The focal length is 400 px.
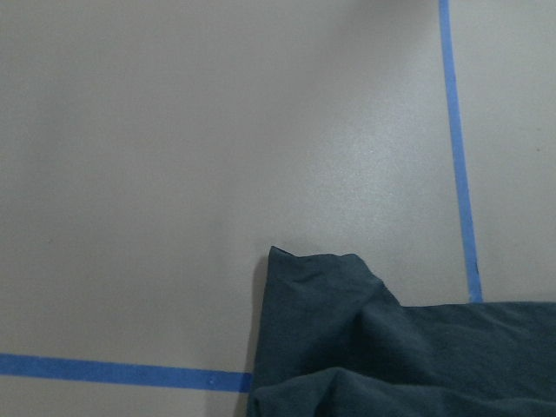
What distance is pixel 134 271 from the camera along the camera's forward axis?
232 millimetres

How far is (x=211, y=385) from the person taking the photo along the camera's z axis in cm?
21.9

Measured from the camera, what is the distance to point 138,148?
0.258 m

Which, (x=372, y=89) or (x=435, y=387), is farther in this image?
(x=372, y=89)

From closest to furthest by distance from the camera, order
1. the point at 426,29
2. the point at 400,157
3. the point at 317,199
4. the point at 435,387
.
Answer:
the point at 435,387, the point at 317,199, the point at 400,157, the point at 426,29

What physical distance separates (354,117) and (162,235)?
0.163 meters

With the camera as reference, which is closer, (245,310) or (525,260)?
(245,310)

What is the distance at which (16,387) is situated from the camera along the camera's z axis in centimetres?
20.1

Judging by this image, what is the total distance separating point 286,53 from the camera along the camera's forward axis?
308 millimetres

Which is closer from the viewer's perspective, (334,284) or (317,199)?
(334,284)

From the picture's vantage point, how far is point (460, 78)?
33.6 centimetres

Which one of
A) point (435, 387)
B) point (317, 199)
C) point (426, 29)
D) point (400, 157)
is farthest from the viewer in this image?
point (426, 29)

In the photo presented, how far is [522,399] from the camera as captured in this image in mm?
230

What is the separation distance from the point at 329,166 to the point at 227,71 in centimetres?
10.1

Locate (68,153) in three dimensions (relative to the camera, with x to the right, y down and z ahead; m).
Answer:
(-0.129, -0.035, 0.248)

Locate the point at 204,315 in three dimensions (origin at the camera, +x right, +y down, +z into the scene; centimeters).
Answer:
(-4.2, 6.0, 23.1)

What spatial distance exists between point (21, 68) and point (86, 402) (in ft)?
0.688

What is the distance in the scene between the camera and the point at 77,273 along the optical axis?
0.226 metres

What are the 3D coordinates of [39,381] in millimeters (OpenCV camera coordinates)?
(-121, 87, 204)

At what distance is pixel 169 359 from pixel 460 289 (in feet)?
0.622

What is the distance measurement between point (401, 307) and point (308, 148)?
122mm

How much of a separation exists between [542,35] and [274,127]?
11.29 inches

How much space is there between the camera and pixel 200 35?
0.977 ft
